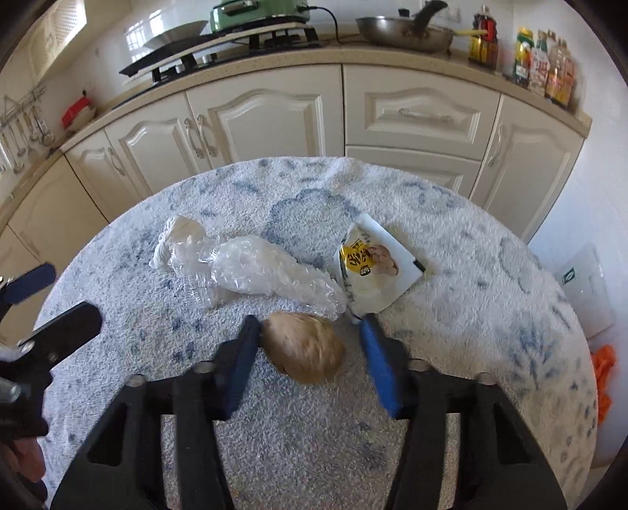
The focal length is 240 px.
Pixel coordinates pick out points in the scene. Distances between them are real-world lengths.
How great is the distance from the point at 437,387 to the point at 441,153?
0.644 metres

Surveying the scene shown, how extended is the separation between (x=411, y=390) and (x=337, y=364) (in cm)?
4.2

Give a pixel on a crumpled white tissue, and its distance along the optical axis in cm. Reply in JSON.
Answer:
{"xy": [179, 239], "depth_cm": 14.2}

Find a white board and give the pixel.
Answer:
(585, 286)

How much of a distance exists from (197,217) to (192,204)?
2.4cm

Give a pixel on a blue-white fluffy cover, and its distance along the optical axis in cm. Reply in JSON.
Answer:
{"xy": [471, 294], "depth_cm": 12.5}

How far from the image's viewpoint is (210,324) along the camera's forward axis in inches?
5.27

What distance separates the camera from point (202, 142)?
59.4 cm

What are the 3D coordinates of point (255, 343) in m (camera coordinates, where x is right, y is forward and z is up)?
(-0.024, 0.104, -0.039)

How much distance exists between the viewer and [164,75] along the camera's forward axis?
56.6 cm

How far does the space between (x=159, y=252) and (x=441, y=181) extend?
2.300ft

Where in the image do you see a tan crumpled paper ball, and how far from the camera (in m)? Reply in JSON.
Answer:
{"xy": [304, 346], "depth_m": 0.099}

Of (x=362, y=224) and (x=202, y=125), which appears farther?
(x=202, y=125)

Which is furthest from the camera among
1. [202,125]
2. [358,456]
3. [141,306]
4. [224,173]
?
[202,125]

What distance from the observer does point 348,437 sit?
0.091m

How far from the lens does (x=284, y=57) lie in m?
0.391

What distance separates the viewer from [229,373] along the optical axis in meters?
0.074

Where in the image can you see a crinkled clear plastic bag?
[267,278]

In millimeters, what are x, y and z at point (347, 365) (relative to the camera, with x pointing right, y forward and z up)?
(20, 113, -54)

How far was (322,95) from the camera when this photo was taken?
0.465 m

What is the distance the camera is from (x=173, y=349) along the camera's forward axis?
0.410 ft

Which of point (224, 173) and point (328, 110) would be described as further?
point (328, 110)
